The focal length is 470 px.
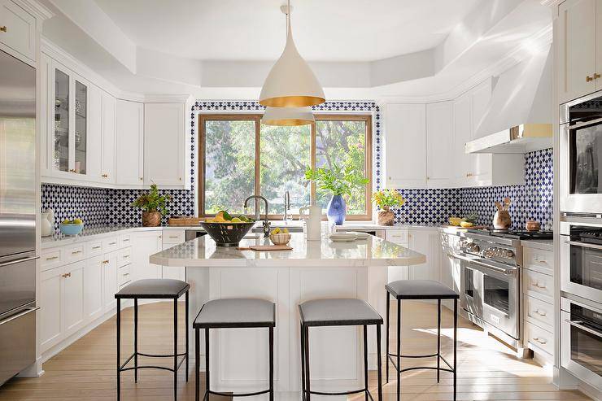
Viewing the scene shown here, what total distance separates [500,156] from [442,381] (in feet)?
7.93

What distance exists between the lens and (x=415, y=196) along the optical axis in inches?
247

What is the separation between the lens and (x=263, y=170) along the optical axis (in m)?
6.37

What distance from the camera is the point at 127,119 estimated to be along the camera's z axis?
573 cm

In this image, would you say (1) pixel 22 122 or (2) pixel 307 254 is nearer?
(2) pixel 307 254

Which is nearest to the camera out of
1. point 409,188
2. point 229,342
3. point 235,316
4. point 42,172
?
point 235,316

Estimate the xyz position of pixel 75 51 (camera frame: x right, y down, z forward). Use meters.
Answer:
(-2.02, -1.33, 4.22)

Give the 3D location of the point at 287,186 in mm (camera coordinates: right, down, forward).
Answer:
(-181, -187, 6387)

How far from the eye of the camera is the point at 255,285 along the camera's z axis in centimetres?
266

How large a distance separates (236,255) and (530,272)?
7.58 ft

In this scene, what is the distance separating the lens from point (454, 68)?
478cm

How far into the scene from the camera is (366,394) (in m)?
2.45

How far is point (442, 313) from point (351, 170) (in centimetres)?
209

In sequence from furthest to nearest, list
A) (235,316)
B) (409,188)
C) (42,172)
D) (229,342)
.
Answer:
(409,188), (42,172), (229,342), (235,316)

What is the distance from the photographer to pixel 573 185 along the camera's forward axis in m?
2.91

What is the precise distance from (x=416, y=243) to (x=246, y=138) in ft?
8.58

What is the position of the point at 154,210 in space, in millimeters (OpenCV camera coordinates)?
(-1810, 120, 5824)

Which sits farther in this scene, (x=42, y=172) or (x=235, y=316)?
(x=42, y=172)

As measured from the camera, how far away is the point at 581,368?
2.80 m

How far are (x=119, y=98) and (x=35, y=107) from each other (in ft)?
8.55

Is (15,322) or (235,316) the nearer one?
(235,316)

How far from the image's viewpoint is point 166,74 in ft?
17.1

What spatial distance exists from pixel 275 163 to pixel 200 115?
1.19 m
